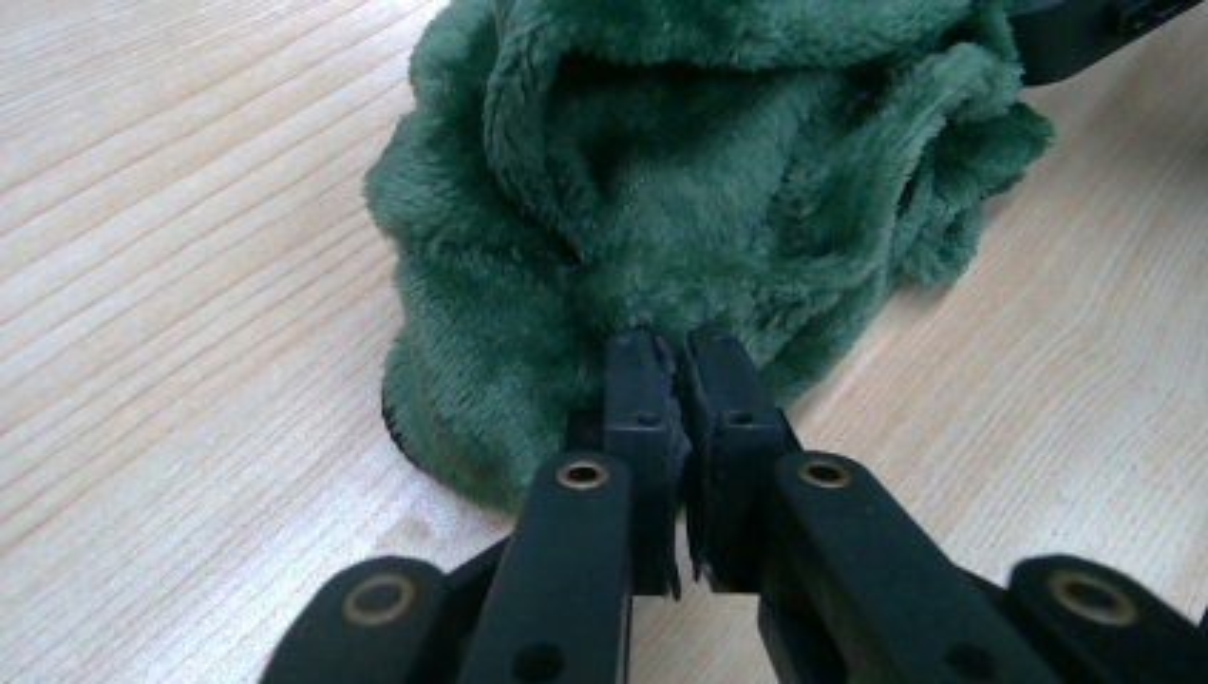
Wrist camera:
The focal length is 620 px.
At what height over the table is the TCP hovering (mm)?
I'd estimate 29 millimetres.
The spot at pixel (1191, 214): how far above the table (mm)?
Its height is 0 millimetres.
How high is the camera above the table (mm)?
It's 134 millimetres up.
